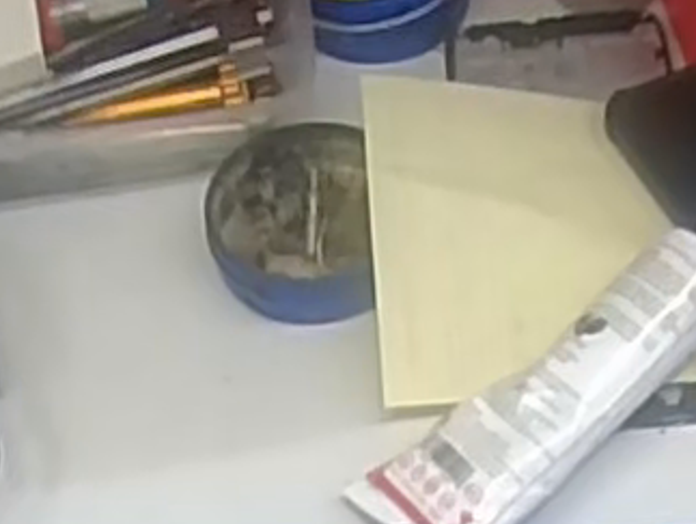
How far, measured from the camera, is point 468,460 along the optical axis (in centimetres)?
35.8

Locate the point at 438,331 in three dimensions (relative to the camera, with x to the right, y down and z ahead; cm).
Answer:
(2.5, 1.9, 39.4)

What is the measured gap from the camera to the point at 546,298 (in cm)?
39.9

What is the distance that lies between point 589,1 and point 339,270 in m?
0.138

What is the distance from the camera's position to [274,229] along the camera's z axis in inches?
16.87

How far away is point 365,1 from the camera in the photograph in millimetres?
465

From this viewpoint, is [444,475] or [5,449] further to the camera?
[5,449]

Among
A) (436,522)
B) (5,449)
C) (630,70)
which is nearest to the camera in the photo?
(436,522)

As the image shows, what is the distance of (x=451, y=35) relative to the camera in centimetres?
47.6

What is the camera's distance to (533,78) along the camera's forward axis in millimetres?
464

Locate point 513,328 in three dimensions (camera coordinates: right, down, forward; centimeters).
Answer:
(4.7, 1.9, 39.6)

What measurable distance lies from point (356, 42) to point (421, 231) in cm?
9.5

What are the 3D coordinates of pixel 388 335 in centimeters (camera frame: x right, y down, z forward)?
(1.1, 2.0, 39.3)

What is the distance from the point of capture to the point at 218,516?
1.245 ft

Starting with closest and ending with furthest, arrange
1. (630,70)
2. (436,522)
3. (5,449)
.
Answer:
(436,522), (5,449), (630,70)

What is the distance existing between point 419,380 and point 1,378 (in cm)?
12.2

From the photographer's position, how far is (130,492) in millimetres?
388

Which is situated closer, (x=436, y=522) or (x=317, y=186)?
(x=436, y=522)

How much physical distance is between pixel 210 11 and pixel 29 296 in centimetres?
12.5

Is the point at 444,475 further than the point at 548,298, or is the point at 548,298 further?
the point at 548,298

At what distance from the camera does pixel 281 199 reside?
43.0 centimetres

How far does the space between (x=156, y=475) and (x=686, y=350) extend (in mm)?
148

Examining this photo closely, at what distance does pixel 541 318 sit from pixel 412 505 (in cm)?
7.1
